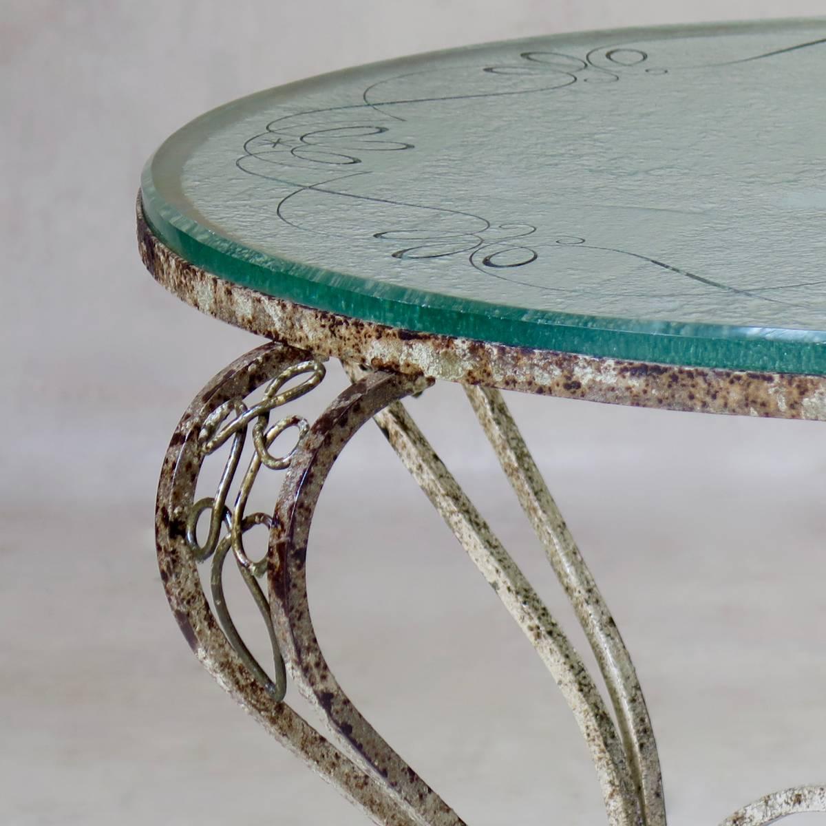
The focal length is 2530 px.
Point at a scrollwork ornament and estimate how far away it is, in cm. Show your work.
Pixel: (235, 515)
Endpoints: (250, 672), (270, 379)
Size in pixels = √((270 − 250)² + (672 − 379)²) = 294 px
Physical size ≈ 13.0 cm
Distance from the camera = focal length × physical size ÷ size in pixels = 2530 × 13.0 ÷ 294 = 111.9 cm
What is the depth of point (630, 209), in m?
1.106
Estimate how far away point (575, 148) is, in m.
1.221
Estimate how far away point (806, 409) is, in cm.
93.7
